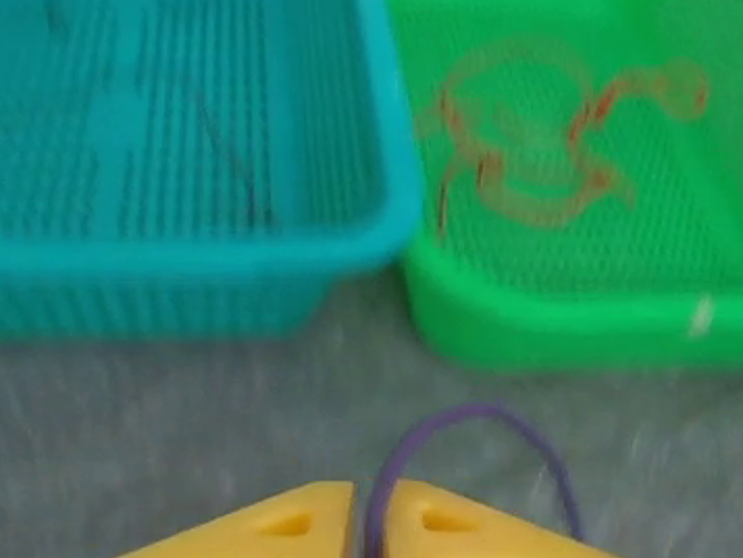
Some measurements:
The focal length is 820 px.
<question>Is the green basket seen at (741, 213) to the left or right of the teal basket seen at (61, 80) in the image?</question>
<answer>right</answer>
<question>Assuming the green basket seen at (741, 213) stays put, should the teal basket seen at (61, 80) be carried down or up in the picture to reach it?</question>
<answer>down</answer>
